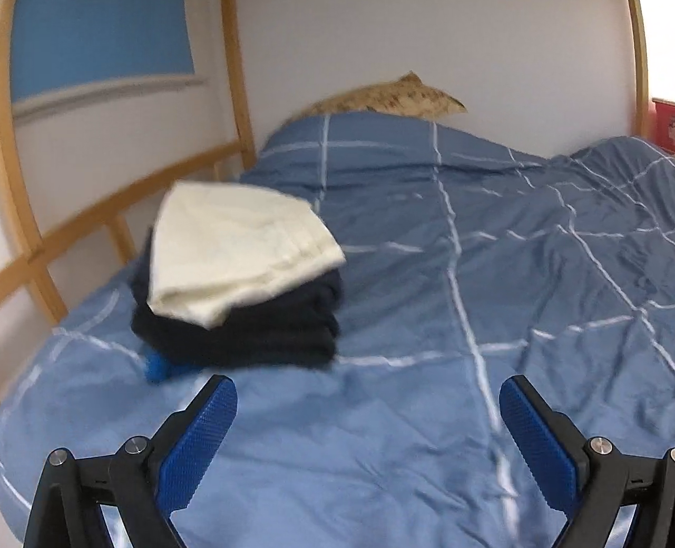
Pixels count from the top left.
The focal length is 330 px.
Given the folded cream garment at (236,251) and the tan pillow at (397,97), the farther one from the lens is the tan pillow.
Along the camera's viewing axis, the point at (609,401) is 9.4 in out.
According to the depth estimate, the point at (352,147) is 34.2 in from the camera.
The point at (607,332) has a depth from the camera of 12.9 in.
